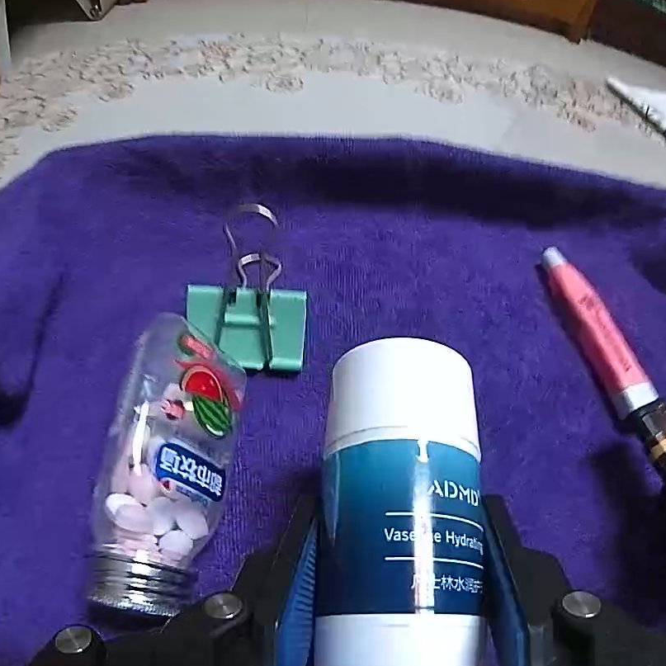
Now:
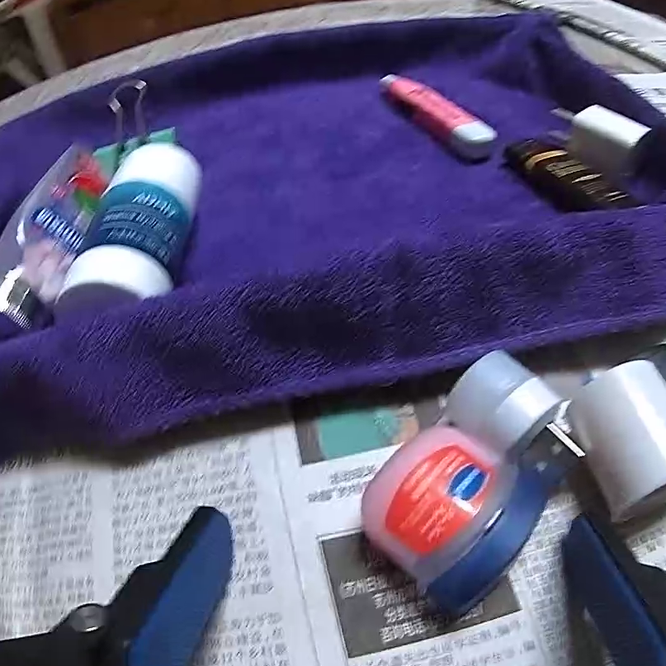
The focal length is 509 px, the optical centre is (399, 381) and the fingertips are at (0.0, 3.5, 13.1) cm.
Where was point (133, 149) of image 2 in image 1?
[249, 308]
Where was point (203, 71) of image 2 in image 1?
[339, 167]
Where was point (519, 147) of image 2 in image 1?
[658, 409]
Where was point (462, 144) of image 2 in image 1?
[624, 404]
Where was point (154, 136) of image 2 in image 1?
[279, 296]
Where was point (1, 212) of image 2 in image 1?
[42, 317]
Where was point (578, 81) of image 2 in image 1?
out of view
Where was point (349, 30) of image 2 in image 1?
[516, 168]
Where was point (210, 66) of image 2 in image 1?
[350, 165]
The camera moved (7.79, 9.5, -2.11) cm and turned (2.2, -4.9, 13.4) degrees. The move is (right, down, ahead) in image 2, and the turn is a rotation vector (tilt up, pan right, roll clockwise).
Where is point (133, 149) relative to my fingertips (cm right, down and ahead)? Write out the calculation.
In image 1: (249, 308)
Lens distortion: too large to triangulate
Depth ≈ 18.6 cm
Right of the camera ≈ -11.8 cm
Down from the camera ≈ -10.3 cm
Offset = (right, down, depth) − fingertips = (-11.8, -10.3, 18.6) − (0.0, 3.5, 13.1) = (-11.8, -13.8, 5.5) cm
Between the fingers? no
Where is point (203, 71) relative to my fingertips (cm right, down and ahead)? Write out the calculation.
In image 1: (339, 167)
Lens distortion: too large to triangulate
Depth ≈ 22.7 cm
Right of the camera ≈ -10.8 cm
Down from the camera ≈ -17.1 cm
Offset = (right, down, depth) − fingertips = (-10.8, -17.1, 22.7) − (0.0, 3.5, 13.1) = (-10.8, -20.6, 9.6) cm
Between the fingers? no
